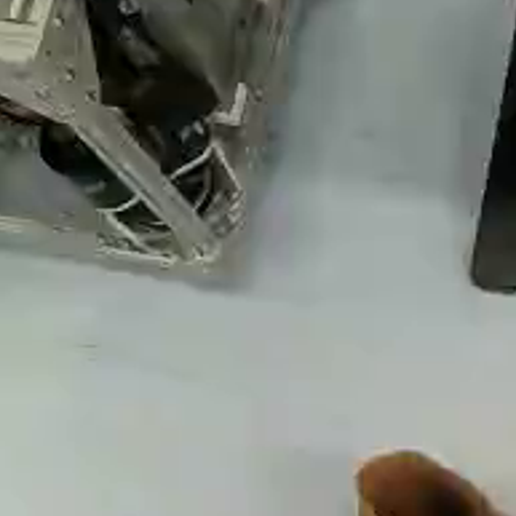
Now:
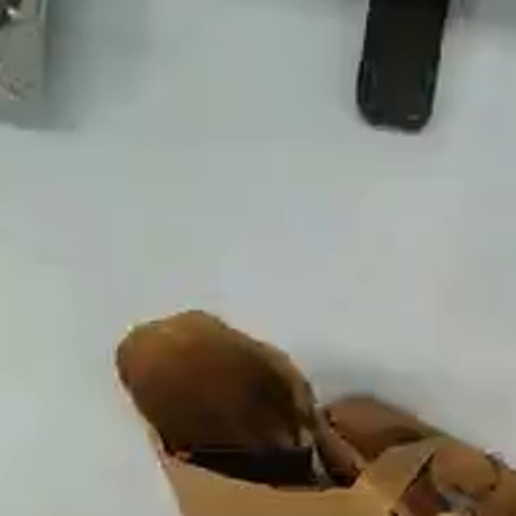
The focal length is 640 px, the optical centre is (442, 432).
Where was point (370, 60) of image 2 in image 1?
[480, 242]
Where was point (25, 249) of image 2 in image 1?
[211, 382]
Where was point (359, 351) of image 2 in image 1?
[468, 466]
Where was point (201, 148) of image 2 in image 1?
[350, 307]
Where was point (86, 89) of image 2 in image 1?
[265, 263]
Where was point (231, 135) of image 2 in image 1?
[373, 297]
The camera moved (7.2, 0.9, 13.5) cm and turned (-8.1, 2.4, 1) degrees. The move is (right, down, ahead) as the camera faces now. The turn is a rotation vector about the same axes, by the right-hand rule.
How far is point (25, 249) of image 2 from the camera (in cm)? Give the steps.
Same point in image 1: (211, 382)
Lens distortion: small
Without the rotation = (211, 382) rotated by (8.1, -2.4, -1) degrees = (173, 292)
Disparity in x = 173 − 25 = 148 px
Pixels from centre = 173 − 442 = -269 px
Depth = (focal length × move right − pixels from centre × move ahead) / disparity = (640 × 7.2 − (-269) × 13.5) / 148 = (4608 − (-3631.5)) / 148 = 8239.5 / 148 = 55.7 cm
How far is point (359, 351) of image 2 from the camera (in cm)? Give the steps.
Same point in image 1: (468, 466)
Lens distortion: small
Without the rotation = (468, 466) rotated by (8.1, -2.4, -1) degrees = (441, 375)
Disparity in x = 441 − 359 = 82 px
Pixels from centre = 441 − 442 = -1 px
Depth = (focal length × move right − pixels from centre × move ahead) / disparity = (640 × 7.2 − (-1) × 13.5) / 82 = (4608 − (-13.5)) / 82 = 4621.5 / 82 = 56.4 cm
